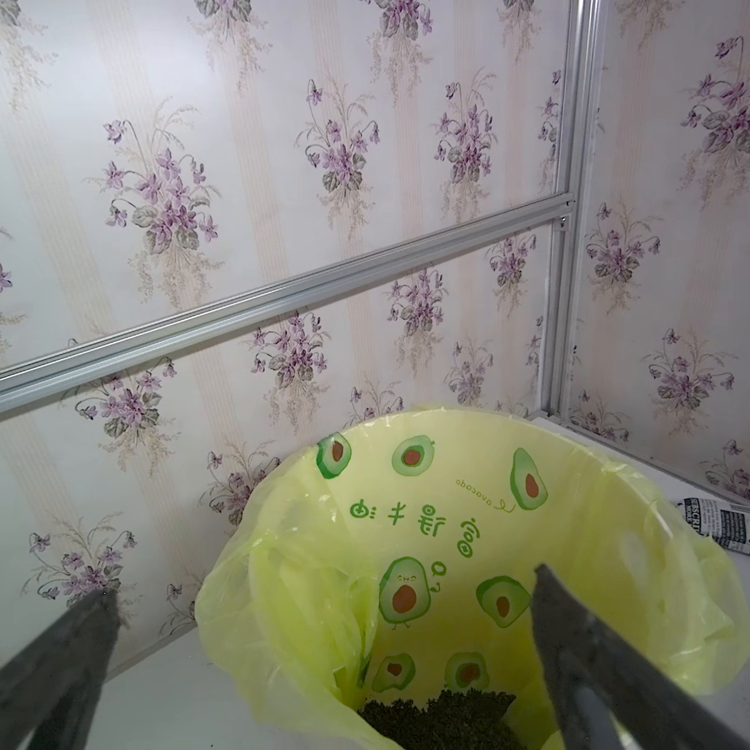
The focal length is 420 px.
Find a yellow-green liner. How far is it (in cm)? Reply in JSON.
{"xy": [597, 519], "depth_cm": 30.1}
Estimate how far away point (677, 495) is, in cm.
64.5
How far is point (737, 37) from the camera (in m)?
0.531
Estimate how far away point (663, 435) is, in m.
0.755
